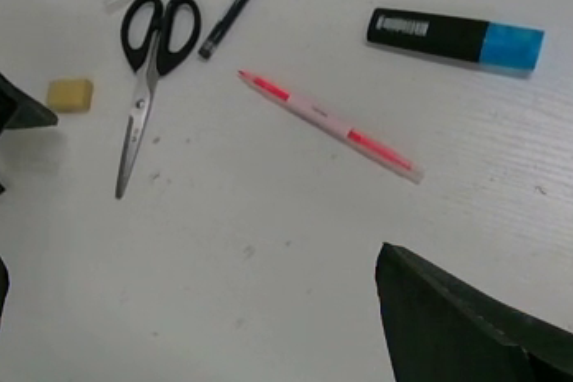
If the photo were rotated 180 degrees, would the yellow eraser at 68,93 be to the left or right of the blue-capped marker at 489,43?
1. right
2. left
1
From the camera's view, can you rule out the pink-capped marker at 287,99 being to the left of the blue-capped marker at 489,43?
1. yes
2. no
2
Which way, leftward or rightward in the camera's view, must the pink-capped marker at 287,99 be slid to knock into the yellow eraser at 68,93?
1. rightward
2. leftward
2
